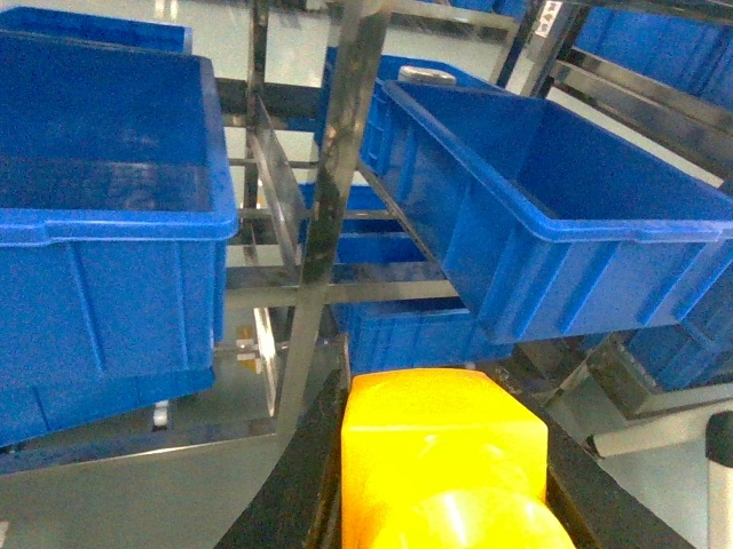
Which is at less depth: the yellow block located at (442, 442) or the spot at (312, 304)?
A: the spot at (312, 304)
B: the yellow block located at (442, 442)
-> B
Tell me the distance between the spot at (159, 159) and the yellow block located at (442, 442).
A: 79.1 cm
B: 36.6 cm
C: 53.8 cm
D: 116.2 cm
-> A
Distance of the spot at (159, 159) from the lens?
A: 420.1 cm
B: 131.7 cm
C: 73.8 cm
D: 235.3 cm
-> C
does the camera sit more than 60 cm from the spot at (46, 273)
A: No
B: Yes
-> A
what depth is the spot at (389, 374) at
A: 3.7 cm
B: 9.0 cm
C: 5.8 cm
-> B
How far into the scene is the spot at (171, 388), counting from the camera?
A: 51.0 cm
B: 148.2 cm
C: 87.0 cm
D: 29.9 cm
-> C
How far are the spot at (171, 388) and the spot at (312, 304) from each other?
A: 43.0 cm
B: 21.7 cm
-> A
Could you estimate how far the spot at (275, 289) is from the camera?
A: 470.9 cm
B: 116.2 cm
C: 233.9 cm
D: 57.7 cm
-> D
